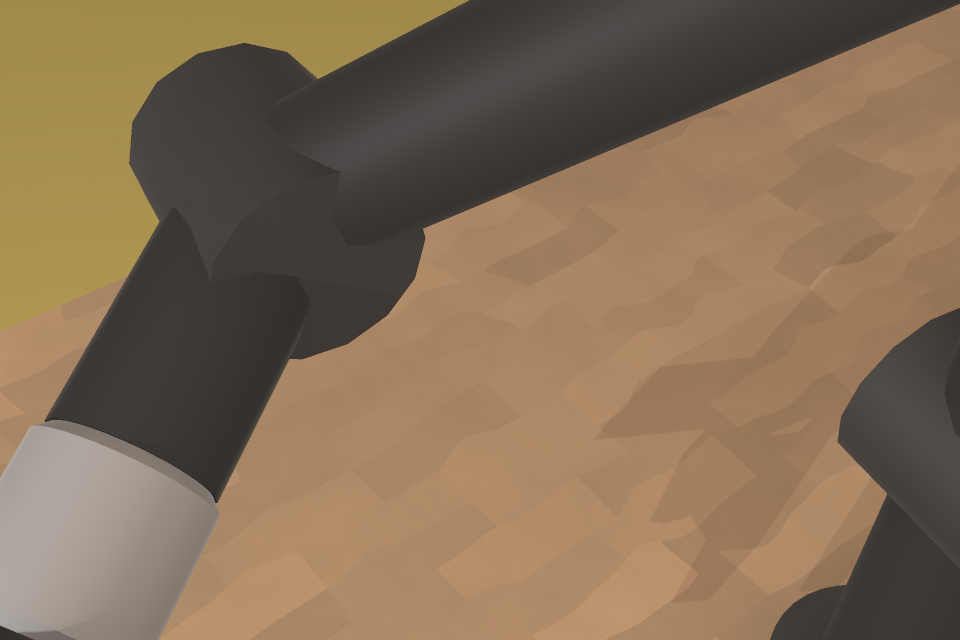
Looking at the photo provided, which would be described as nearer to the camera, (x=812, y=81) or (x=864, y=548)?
(x=864, y=548)

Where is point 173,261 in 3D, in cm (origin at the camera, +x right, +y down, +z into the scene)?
(-6.6, -1.3, 25.3)

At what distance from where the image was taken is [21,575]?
0.223 metres

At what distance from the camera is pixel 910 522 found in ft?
0.988

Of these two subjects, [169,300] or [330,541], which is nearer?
[169,300]

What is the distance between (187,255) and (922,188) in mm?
459

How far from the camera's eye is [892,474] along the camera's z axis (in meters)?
0.292

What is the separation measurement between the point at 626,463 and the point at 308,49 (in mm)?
1740

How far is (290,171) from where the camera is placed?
0.248 metres

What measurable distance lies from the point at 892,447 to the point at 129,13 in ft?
6.842

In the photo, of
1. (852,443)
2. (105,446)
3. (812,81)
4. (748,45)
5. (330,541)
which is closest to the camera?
(748,45)

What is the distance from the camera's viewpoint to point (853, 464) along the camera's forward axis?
472 mm

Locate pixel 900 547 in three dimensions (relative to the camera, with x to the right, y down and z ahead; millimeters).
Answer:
(110, 59, 308)

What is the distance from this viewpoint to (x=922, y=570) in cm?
30.4

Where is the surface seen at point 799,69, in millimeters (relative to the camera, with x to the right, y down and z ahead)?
(60, -47, 221)

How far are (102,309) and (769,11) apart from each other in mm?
383

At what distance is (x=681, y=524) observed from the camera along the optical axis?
448 mm

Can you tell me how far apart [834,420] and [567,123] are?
11.83 inches

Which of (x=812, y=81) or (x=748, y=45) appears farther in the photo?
(x=812, y=81)

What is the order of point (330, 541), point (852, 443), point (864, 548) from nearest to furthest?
point (852, 443)
point (864, 548)
point (330, 541)

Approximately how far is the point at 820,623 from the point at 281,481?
204 millimetres

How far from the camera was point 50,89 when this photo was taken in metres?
1.965

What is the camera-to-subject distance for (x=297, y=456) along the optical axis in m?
0.464
